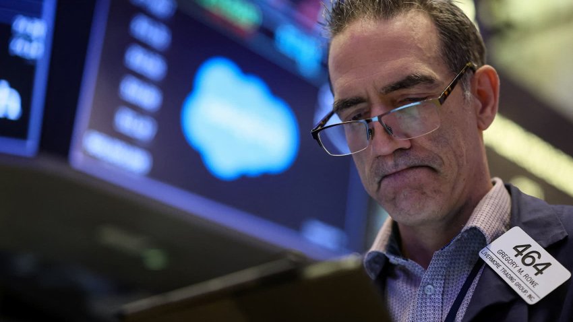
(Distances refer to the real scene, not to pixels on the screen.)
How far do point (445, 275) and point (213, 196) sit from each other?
5.74 feet

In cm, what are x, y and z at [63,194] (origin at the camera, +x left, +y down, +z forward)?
(93, 14, 284)

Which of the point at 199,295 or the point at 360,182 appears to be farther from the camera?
the point at 360,182

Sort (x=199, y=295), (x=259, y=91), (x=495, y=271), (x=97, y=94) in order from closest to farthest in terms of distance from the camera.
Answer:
1. (x=199, y=295)
2. (x=495, y=271)
3. (x=97, y=94)
4. (x=259, y=91)

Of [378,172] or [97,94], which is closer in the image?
[378,172]

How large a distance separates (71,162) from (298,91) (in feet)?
3.94

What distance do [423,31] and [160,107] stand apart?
1637 millimetres

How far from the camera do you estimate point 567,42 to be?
3699mm

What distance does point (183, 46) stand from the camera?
9.55ft

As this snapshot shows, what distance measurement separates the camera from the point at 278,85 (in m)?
3.19

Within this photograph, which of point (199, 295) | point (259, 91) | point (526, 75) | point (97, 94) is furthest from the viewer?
point (526, 75)

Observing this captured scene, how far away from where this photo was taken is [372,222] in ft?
11.5

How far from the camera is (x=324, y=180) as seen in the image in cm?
334

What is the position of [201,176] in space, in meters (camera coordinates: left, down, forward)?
(0.36, 0.07, 2.85)

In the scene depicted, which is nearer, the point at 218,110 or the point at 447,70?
the point at 447,70

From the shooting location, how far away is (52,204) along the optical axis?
2979 millimetres

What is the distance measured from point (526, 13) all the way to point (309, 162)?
149 cm

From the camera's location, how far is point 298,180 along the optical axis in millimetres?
3203

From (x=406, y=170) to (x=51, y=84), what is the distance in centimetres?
172

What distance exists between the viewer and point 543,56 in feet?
12.7

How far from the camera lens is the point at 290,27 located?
329 cm

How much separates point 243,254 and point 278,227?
0.45 metres

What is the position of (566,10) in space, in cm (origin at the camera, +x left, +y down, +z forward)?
(-148, -79, 358)
